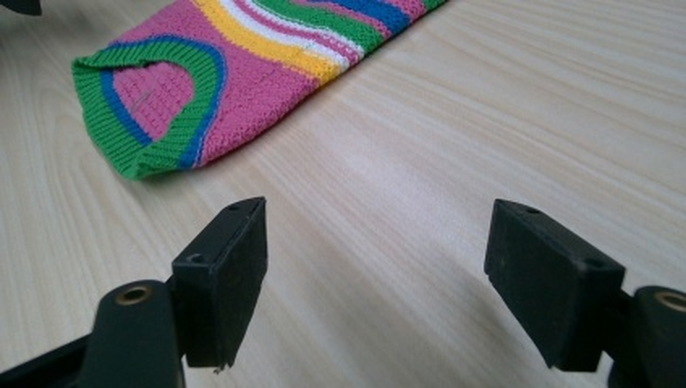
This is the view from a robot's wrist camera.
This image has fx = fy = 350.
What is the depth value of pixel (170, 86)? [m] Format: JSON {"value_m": 0.21}
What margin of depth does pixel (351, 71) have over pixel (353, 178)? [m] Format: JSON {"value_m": 0.04}
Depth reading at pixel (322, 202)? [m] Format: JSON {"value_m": 0.14}
